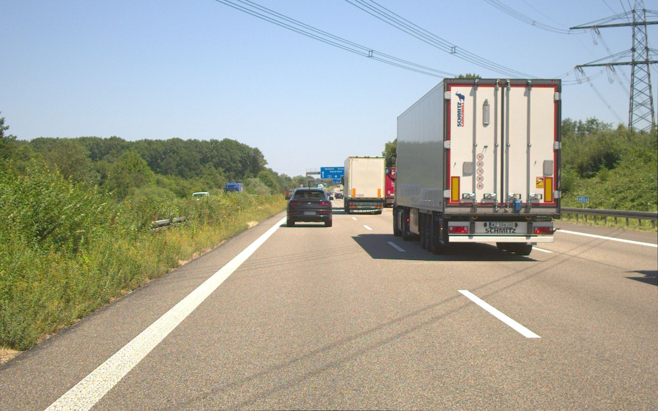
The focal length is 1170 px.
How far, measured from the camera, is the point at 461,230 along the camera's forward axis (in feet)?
81.9

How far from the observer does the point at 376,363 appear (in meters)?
10.4

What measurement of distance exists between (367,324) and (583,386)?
4.37m

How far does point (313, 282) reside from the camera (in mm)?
19515

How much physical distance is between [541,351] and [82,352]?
4.38 meters

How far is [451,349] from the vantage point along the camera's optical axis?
1137 centimetres

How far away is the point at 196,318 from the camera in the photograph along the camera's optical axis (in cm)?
1393

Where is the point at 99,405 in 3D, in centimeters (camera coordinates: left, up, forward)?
(160, -143, 829)

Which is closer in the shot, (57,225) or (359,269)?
(57,225)

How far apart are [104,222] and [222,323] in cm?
558

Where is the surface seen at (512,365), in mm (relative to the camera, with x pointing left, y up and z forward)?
(-1622, -1429, 10260)

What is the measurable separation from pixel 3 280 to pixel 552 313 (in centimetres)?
670

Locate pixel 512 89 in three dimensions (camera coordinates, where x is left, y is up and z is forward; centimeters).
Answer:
(-391, 234, 2473)

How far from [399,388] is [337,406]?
3.16 ft

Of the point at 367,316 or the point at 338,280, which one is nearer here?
the point at 367,316

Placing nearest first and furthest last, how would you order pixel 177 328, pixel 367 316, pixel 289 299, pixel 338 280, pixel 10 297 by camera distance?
pixel 10 297 < pixel 177 328 < pixel 367 316 < pixel 289 299 < pixel 338 280

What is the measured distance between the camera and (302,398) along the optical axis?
869 cm

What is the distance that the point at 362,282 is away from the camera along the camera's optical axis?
1958cm

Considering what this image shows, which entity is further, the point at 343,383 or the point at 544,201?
the point at 544,201

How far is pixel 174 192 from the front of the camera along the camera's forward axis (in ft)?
109

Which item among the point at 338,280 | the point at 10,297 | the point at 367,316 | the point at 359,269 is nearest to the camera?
the point at 10,297

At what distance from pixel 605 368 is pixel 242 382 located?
3225 mm

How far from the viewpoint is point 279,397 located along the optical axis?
8.66 metres
